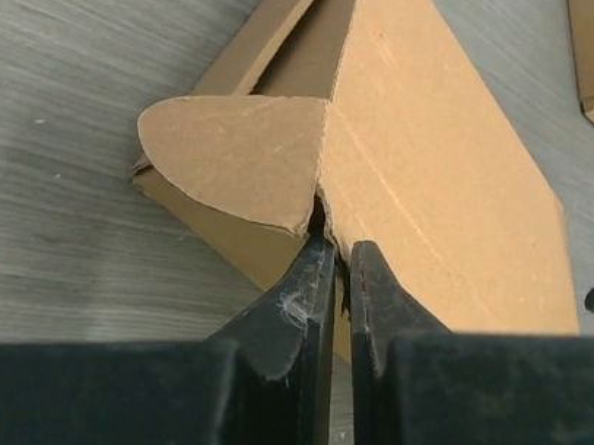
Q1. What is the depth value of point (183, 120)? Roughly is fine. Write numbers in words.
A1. Seven inches.

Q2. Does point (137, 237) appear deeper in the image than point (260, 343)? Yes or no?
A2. Yes.

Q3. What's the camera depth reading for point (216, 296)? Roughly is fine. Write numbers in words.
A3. Eleven inches.

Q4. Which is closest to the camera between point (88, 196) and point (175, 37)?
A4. Point (88, 196).

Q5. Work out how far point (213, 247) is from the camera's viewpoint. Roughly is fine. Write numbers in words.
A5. Eleven inches.

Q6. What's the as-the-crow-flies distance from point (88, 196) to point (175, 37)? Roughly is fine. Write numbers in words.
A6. Four inches.

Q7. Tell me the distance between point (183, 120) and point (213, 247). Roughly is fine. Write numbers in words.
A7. Four inches.

